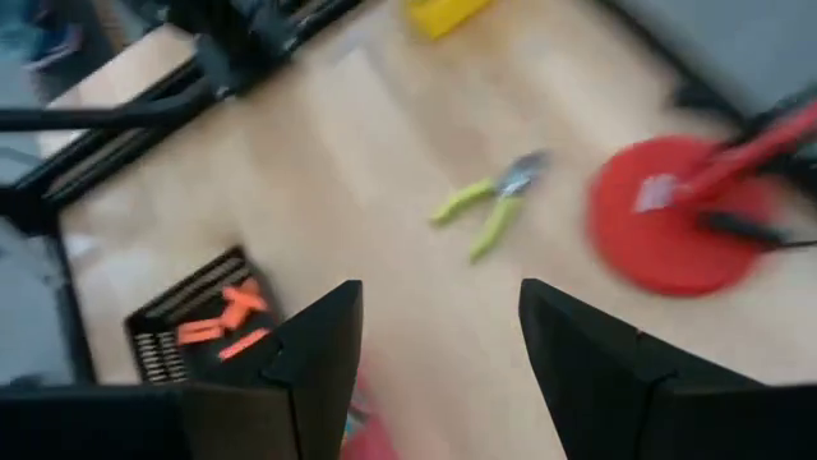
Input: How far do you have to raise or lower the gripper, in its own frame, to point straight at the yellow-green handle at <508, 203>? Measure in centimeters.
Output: Down: 7 cm
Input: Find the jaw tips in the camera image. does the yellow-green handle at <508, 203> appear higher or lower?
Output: Higher
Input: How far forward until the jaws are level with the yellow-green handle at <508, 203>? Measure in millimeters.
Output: About 317 mm
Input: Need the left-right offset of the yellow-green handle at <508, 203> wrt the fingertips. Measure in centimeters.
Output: Right: 9 cm
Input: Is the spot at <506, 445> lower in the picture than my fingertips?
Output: Yes
